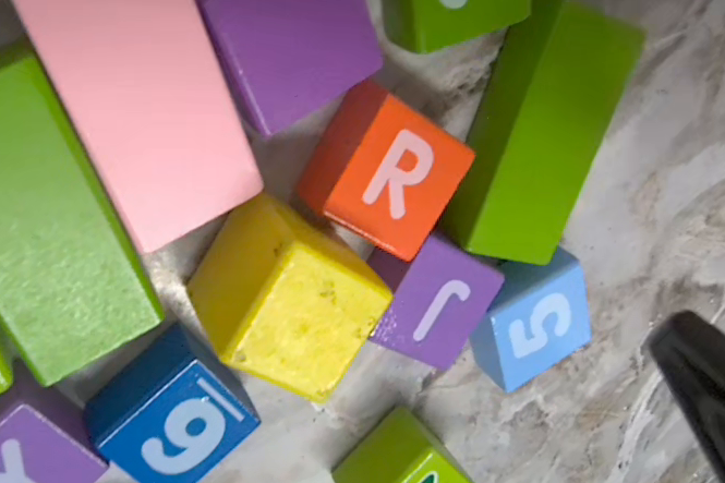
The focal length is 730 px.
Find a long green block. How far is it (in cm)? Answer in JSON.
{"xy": [541, 127], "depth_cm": 17.6}
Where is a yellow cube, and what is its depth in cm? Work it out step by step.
Pixel: (289, 302)
Edge pixels: (207, 250), (358, 352)
Size in the image = √((358 − 207)² + (352 − 250)²) = 182 px
True size ≈ 3.9 cm
Distance = focal length × true size / size in the image = 730 × 3.9 / 182 = 15.6 cm
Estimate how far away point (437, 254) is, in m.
0.18
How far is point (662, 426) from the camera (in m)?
0.27
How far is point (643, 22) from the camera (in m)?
0.19
